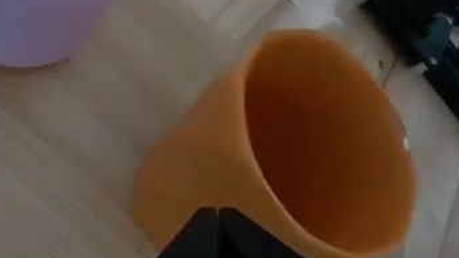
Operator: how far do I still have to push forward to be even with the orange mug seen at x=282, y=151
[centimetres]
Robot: 11.4 cm.
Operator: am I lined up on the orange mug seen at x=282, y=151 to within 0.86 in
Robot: No.
